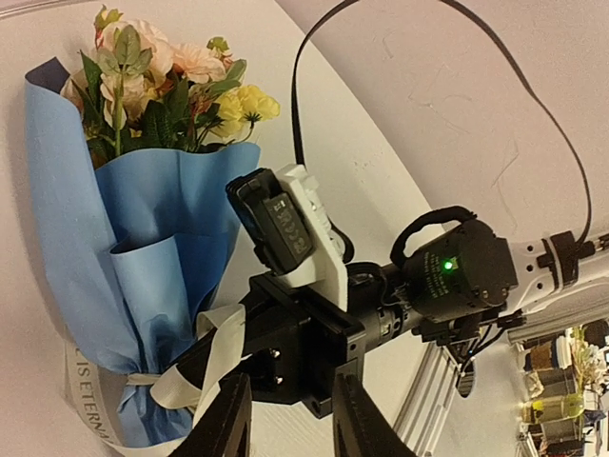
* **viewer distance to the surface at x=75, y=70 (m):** 0.268
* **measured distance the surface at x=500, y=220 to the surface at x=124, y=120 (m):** 0.691
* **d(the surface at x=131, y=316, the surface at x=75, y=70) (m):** 0.276
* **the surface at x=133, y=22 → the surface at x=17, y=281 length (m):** 0.236
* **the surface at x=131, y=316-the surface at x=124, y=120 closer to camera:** surface at x=131, y=316
